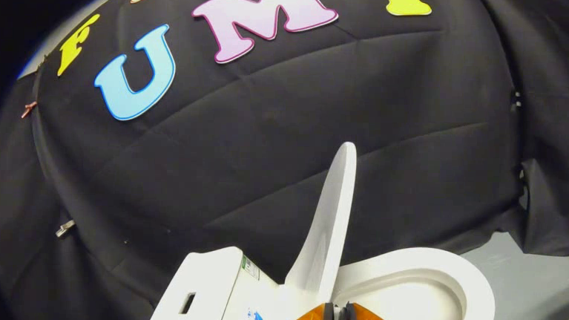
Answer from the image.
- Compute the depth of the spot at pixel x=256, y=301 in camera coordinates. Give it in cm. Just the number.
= 44.4
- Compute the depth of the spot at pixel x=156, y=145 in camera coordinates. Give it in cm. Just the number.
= 68.6
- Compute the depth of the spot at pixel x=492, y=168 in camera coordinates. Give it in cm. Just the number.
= 64.6
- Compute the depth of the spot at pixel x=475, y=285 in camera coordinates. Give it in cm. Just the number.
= 29.0
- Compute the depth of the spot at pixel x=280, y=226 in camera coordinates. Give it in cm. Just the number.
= 73.7
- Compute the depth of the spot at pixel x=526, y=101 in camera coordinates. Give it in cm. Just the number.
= 52.9
